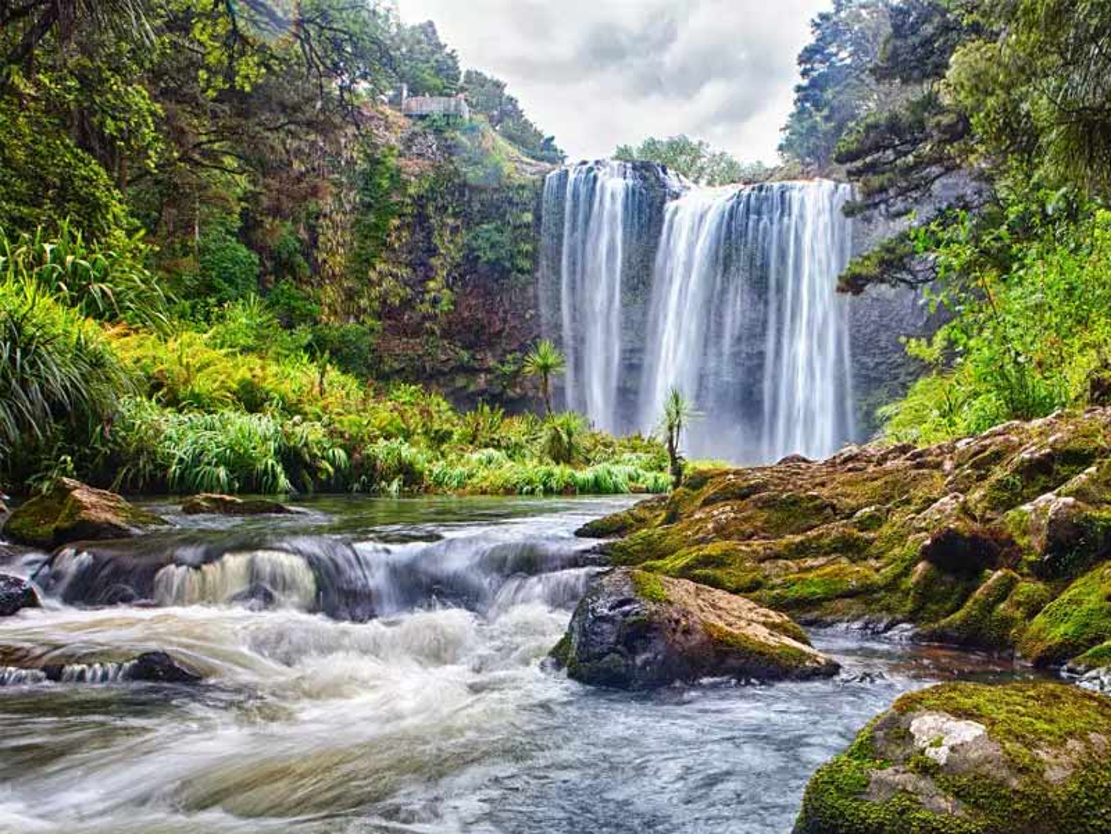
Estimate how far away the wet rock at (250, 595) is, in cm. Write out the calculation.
Endpoints: (229, 600), (276, 598)
Physical span ≈ 33.0 cm
Span in the image = √((276 - 229)² + (600 - 598)²) = 47 px
Focal length ≈ 780 px
Depth = focal length · physical span / span in the image = 780 · 33.0 / 47 = 547.7 cm
